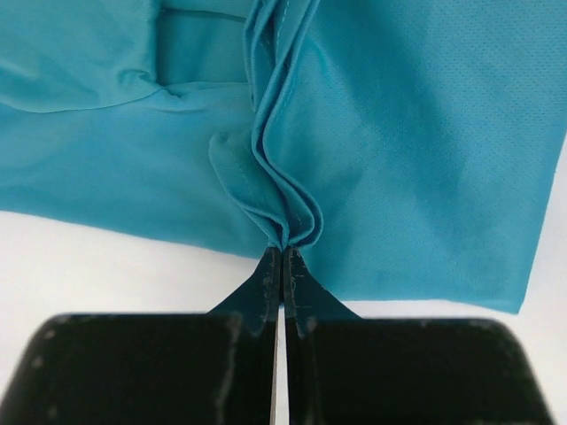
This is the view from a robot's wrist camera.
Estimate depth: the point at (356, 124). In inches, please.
6.5

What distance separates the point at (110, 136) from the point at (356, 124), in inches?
5.7

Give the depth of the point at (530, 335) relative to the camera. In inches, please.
7.4

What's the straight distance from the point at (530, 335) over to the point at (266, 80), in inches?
7.6

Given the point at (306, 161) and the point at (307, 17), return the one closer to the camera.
point at (307, 17)

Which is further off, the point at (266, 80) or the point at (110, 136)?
point at (110, 136)

